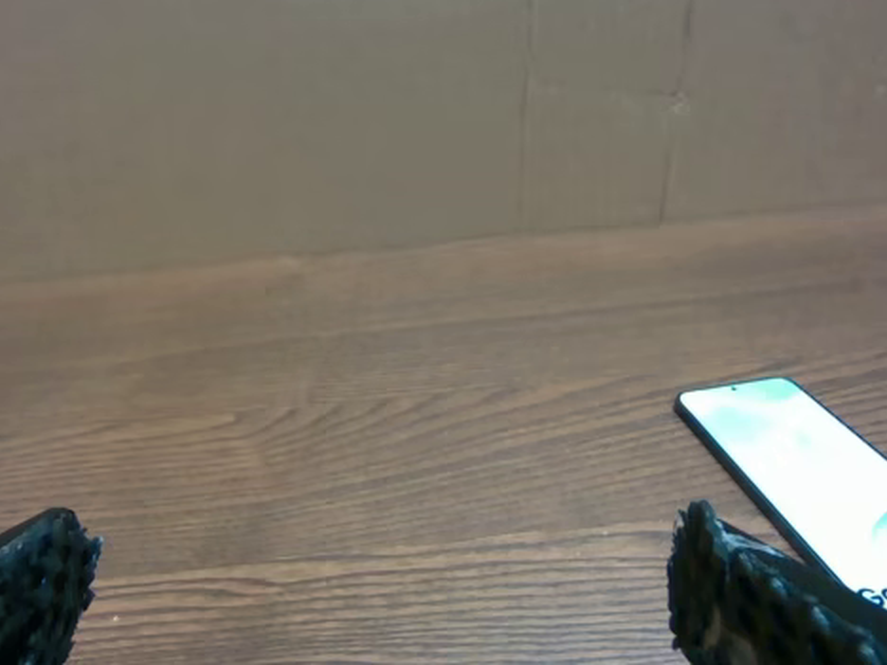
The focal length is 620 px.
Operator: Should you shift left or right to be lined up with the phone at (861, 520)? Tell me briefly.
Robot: Right, judging by the image.
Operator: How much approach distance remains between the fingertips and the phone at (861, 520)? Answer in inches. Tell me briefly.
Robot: Approx. 5.7 inches.
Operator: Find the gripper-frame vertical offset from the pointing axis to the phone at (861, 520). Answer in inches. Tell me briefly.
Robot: It's 5.3 inches down.
